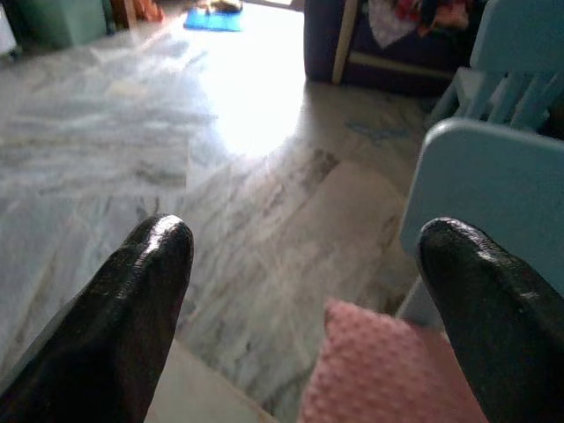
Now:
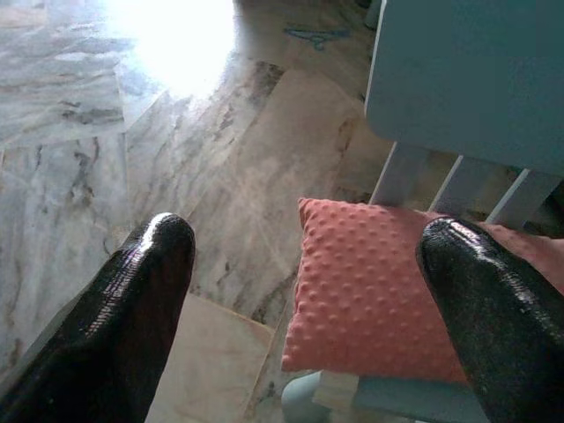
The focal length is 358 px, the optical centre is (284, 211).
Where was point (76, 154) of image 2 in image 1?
[137, 210]
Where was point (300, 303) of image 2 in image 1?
[306, 412]
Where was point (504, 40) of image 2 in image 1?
[540, 192]
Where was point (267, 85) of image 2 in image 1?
[321, 172]
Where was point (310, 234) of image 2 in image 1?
[330, 339]
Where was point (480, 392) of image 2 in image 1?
on the gripper
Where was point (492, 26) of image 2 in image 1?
[527, 179]
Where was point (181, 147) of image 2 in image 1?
[230, 218]
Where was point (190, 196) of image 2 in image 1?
[228, 267]
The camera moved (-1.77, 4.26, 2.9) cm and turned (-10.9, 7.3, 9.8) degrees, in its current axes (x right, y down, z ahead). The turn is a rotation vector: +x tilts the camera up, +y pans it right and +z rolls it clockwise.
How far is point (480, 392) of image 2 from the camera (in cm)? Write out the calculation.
In image 1: it moves with the camera, so can't triangulate
Depth by eye ≈ 7.3 cm
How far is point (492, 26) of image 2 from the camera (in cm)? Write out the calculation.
In image 1: (527, 179)
Lens distortion: small
Without the rotation = (527, 179) rotated by (10.9, -7.3, -9.8) degrees = (460, 77)
Disparity in y = 77 − 26 = 51 px
Pixels from centre = 77 − 211 = -134 px
Depth = (focal length × move down − pixels from centre × move ahead) ÷ disparity = (358 × 4.26 − (-134) × 2.9) ÷ 51 = (1525.08 − (-388.6)) ÷ 51 = 1913.68 ÷ 51 = 37.5 cm
